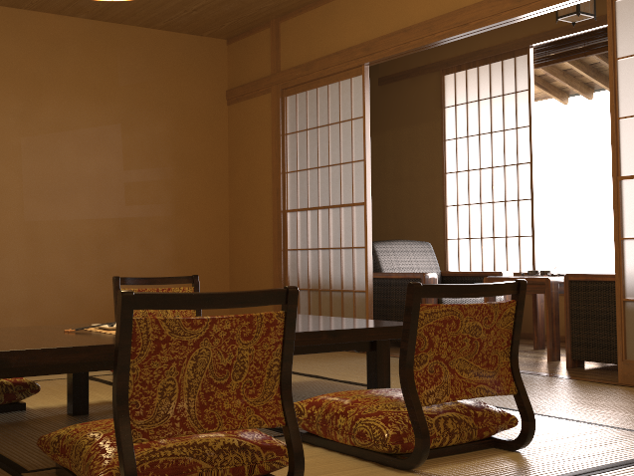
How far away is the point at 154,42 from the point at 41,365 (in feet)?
15.5

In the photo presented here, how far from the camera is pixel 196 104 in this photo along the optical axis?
7.24 metres

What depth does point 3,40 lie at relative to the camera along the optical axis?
6304 millimetres

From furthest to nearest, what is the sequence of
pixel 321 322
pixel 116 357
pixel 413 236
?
pixel 413 236 > pixel 321 322 > pixel 116 357

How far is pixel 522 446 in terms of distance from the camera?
2811 millimetres

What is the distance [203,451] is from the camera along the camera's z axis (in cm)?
227

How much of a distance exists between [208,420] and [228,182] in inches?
210

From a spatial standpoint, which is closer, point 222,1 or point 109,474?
point 109,474

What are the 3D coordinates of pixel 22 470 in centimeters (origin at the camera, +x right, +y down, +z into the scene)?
(-87, 69, 259)

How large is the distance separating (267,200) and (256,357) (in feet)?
15.4

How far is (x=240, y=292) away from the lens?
2189 millimetres

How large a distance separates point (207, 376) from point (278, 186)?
4.64 m

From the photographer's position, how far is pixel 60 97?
21.5ft

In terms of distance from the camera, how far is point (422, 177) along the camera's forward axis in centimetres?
795

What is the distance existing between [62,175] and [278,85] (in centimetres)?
178

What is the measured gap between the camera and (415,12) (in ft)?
18.2

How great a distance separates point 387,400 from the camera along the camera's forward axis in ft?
9.37

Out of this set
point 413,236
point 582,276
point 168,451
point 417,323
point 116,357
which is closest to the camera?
point 116,357

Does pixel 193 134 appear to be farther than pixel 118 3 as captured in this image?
Yes

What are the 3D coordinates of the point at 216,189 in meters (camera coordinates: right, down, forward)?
(-0.84, -0.40, 7.32)

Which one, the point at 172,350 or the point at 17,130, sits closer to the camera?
the point at 172,350

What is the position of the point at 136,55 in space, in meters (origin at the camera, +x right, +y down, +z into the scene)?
(-1.43, -1.45, 6.93)

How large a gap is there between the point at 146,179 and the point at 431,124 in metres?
2.59
